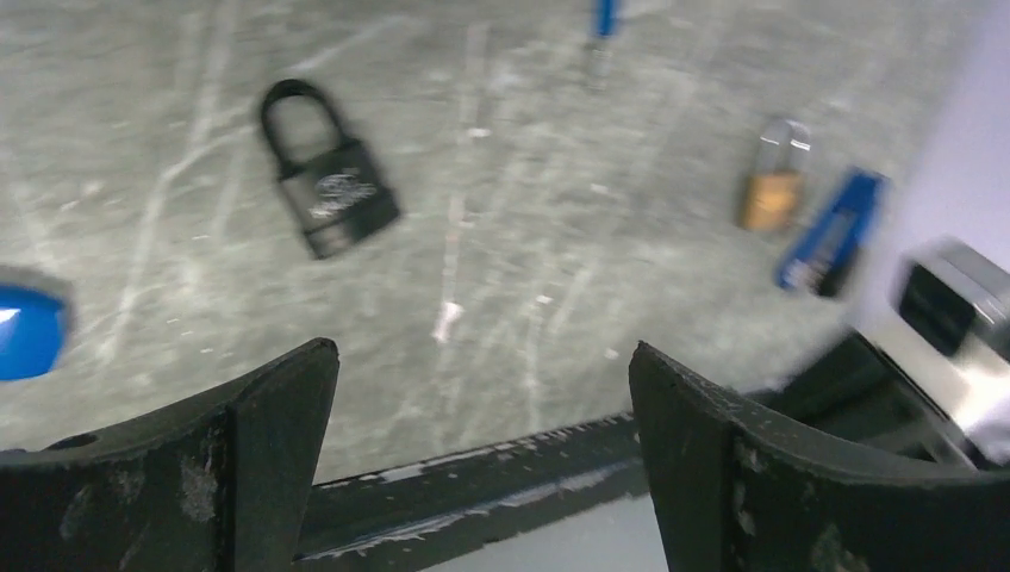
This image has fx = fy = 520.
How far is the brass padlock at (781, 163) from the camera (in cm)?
47.4
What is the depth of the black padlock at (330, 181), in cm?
26.1
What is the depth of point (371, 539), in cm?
40.9
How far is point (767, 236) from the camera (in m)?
0.526
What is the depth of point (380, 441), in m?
0.383
